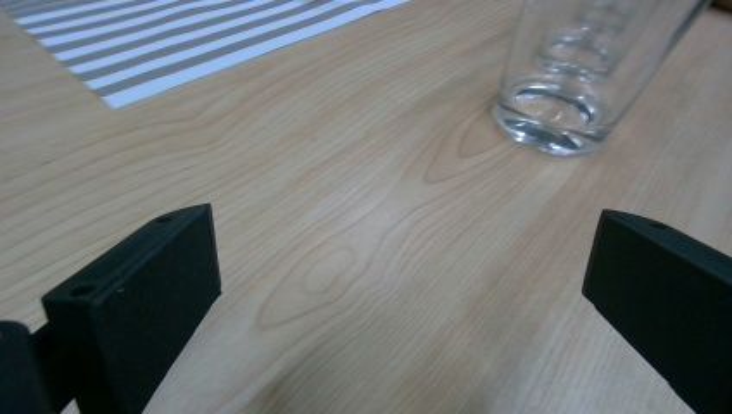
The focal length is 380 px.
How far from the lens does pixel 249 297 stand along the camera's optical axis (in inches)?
5.30

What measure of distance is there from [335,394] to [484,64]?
238 mm

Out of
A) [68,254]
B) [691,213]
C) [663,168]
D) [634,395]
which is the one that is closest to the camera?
[634,395]

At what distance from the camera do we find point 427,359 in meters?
0.12

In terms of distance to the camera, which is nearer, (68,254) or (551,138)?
(68,254)

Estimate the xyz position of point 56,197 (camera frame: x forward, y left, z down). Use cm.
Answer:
(15.9, 13.3, -0.4)

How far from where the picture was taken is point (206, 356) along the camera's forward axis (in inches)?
4.72

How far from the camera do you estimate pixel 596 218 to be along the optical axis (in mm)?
171

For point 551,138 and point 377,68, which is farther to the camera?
point 377,68

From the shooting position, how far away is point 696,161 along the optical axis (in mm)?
206

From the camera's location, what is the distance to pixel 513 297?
0.14 metres

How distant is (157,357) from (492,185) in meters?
0.16

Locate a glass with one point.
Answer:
(586, 78)

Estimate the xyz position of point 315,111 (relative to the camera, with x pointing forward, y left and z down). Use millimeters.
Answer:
(213, 29, -55)

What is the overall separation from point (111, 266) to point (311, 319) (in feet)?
0.26

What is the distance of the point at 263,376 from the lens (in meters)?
0.12

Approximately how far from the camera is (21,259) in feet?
0.46

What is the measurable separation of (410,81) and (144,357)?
0.22m
